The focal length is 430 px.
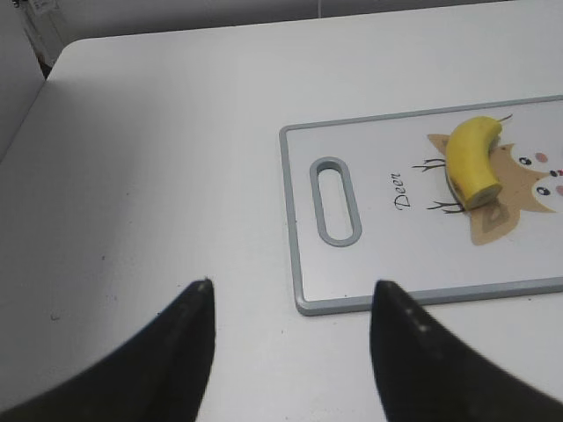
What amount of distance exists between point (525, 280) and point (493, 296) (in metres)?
0.029

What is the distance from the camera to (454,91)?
0.496m

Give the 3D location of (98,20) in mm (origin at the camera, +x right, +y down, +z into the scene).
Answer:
(-266, -255, 635)

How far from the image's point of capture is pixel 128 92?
54.2 cm

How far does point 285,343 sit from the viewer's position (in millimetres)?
328

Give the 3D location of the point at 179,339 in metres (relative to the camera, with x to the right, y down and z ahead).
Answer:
(-0.021, 0.029, 0.087)

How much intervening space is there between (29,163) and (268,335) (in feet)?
1.091

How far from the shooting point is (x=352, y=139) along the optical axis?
0.455 meters

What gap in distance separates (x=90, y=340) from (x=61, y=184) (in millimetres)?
184

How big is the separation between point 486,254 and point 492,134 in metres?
0.125

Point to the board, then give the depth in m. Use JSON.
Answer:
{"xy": [353, 263], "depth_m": 0.362}

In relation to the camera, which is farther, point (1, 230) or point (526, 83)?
point (526, 83)

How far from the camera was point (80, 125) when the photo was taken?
0.509 m

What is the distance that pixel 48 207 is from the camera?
17.08 inches

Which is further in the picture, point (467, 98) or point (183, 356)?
point (467, 98)

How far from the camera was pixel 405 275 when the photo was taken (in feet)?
1.155

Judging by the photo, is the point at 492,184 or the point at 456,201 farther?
the point at 456,201

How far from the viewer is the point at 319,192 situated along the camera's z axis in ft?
1.361
